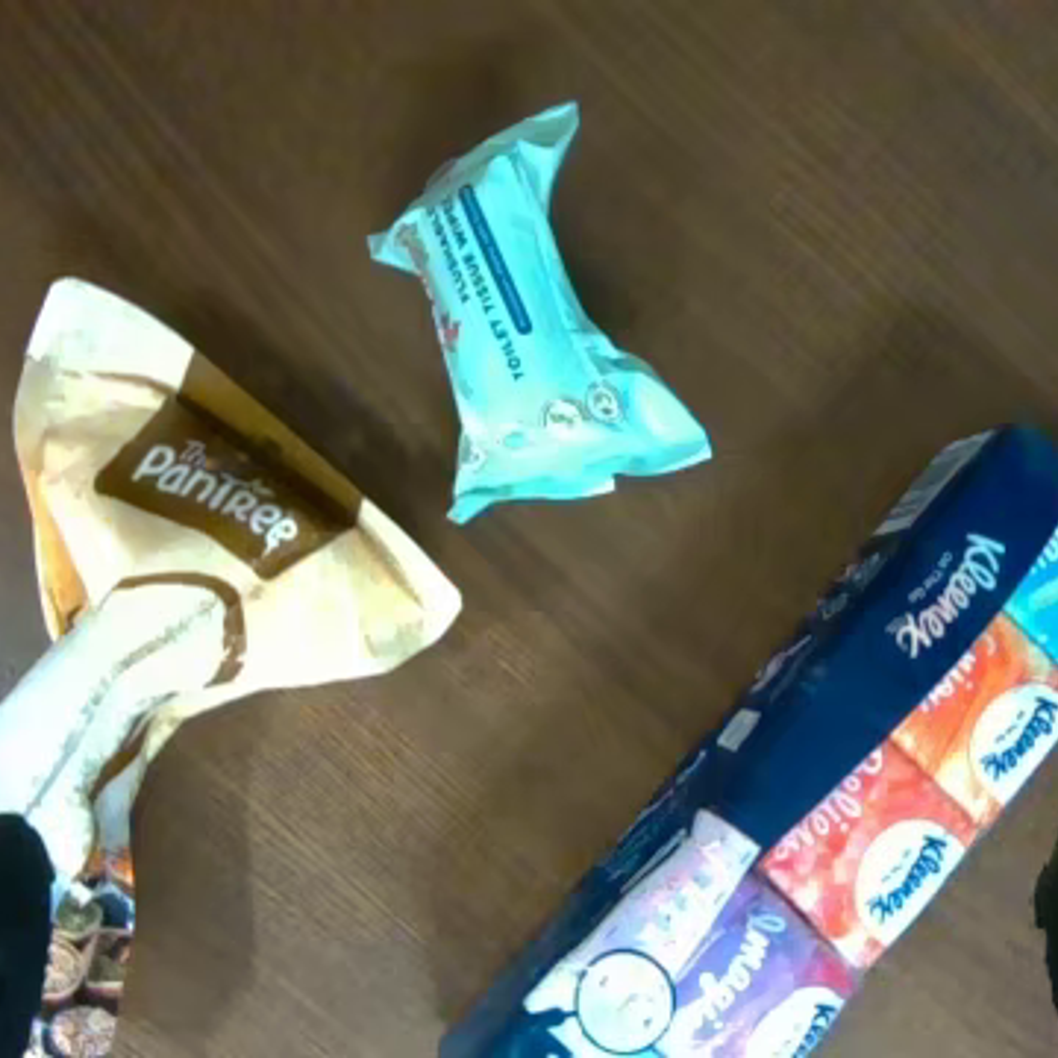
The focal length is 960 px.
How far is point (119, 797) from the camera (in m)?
0.284
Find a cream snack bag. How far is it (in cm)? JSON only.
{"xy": [239, 586], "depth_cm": 27.1}
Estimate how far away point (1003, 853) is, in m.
0.339
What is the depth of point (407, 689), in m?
0.316
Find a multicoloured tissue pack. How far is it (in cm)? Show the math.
Location: (789, 853)
Edges: (720, 725), (926, 900)
Size in pixels = √((926 − 720)² + (900 − 725)²) = 270 px
Physical size ≈ 7.7 cm
Depth = focal length × physical size ÷ size in pixels = 960 × 7.7 ÷ 270 = 27.4 cm
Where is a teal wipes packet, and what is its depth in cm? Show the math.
Location: (571, 415)
Edges: (455, 162), (586, 496)
Size in pixels = √((586 − 455)² + (496 − 162)²) = 359 px
Physical size ≈ 11.0 cm
Depth = focal length × physical size ÷ size in pixels = 960 × 11.0 ÷ 359 = 29.4 cm
